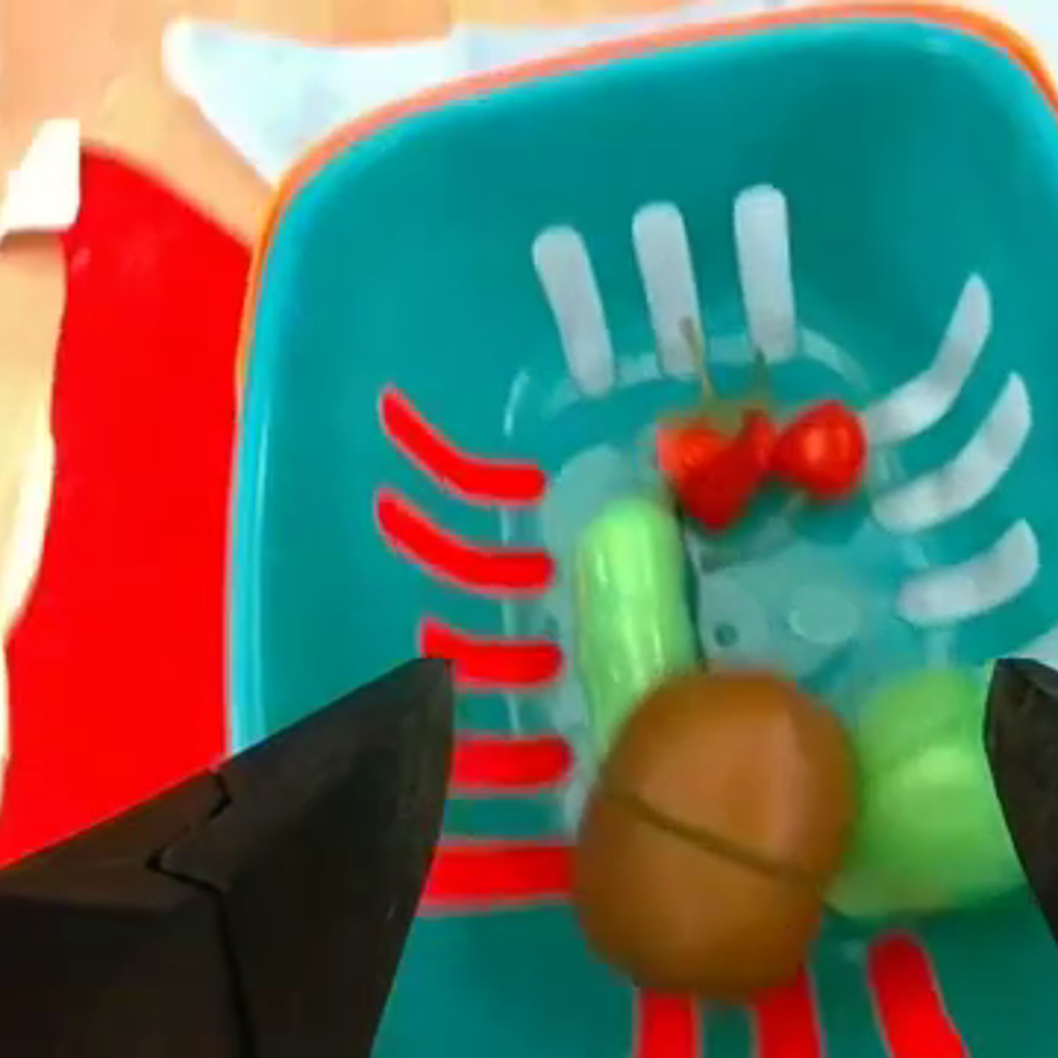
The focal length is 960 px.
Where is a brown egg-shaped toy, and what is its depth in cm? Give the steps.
Location: (721, 809)
Opposite edges: (660, 988), (769, 674)
Size in the image = sqrt((769 - 660)**2 + (988 - 674)**2) = 332 px
Actual size ~ 6.0 cm
Distance from the camera = focal length * actual size / size in the image = 960 * 6.0 / 332 = 17.3 cm
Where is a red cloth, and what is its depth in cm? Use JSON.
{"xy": [113, 648], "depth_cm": 26.7}
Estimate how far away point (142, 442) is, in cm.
28.8
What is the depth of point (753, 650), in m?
0.239
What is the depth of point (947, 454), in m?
0.245
